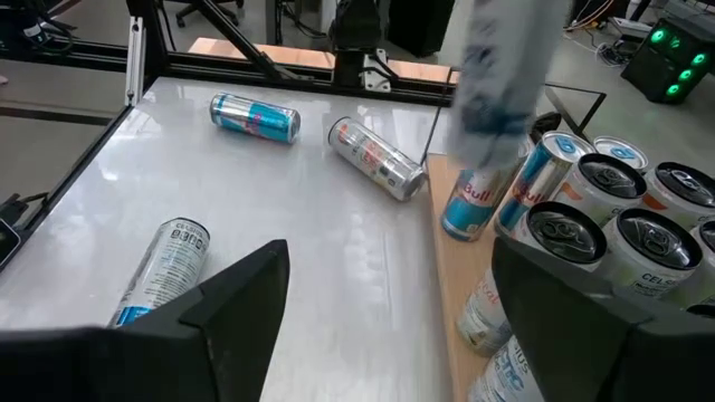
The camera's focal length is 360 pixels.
**Can you tell me whether point (64, 193) or the shelf at (453, 270) is closer to the camera? Answer in a sentence.**
Of point (64, 193) and the shelf at (453, 270), nearest the camera position is the shelf at (453, 270).

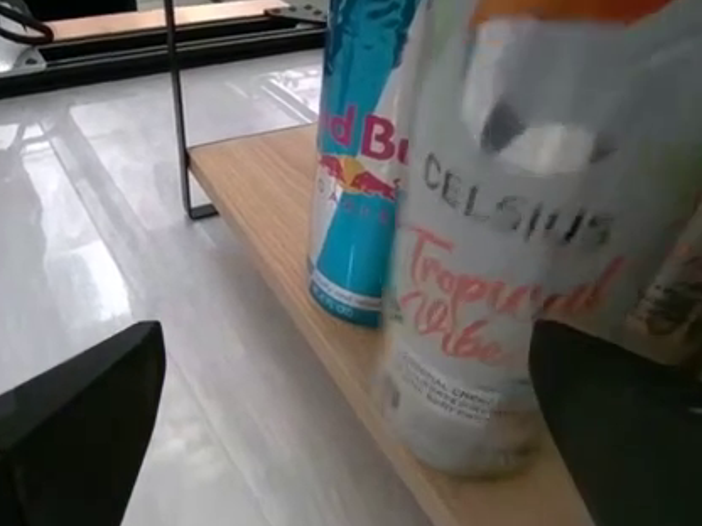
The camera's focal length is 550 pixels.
**Can you tell me whether the blue Red Bull can at (350, 161) or point (275, 267) is closer to the camera? Answer in a sentence.**
Of the blue Red Bull can at (350, 161) and point (275, 267), nearest the camera position is the blue Red Bull can at (350, 161).

